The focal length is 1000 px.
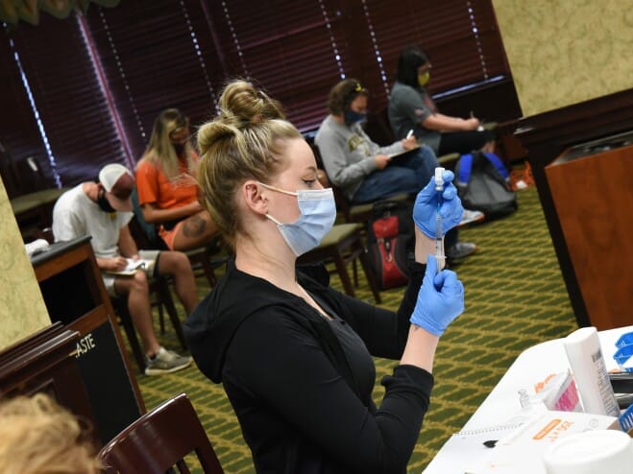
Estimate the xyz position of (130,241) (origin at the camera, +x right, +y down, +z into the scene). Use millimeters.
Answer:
(-1109, 26, 5949)

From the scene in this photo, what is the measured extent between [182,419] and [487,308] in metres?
3.41

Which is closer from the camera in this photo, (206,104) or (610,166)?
(610,166)

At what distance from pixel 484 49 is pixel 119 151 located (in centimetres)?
371

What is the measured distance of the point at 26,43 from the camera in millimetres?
9116

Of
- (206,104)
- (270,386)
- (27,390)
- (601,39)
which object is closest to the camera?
(270,386)

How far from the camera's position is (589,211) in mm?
3725

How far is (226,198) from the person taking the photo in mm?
2066

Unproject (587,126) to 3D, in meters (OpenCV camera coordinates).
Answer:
(1.07, -0.44, 3.95)

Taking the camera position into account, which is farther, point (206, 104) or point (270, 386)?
point (206, 104)

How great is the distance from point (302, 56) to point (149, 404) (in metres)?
5.35

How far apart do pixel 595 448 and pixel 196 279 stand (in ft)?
24.7

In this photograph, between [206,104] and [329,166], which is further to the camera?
[206,104]

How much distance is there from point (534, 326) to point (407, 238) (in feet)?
5.37

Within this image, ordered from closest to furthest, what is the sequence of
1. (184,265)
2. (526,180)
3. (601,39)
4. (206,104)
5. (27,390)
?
(27,390), (601,39), (184,265), (526,180), (206,104)

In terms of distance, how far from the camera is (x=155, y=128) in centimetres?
620

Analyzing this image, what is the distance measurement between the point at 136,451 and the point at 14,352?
1.42 metres

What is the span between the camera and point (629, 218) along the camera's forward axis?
3682 millimetres

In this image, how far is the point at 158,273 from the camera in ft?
19.6

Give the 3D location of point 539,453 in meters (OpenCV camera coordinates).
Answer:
(0.30, 0.29, 1.36)

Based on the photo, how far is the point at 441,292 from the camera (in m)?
1.94

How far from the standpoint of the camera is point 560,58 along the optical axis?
3.98m

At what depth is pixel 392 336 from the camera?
226 centimetres
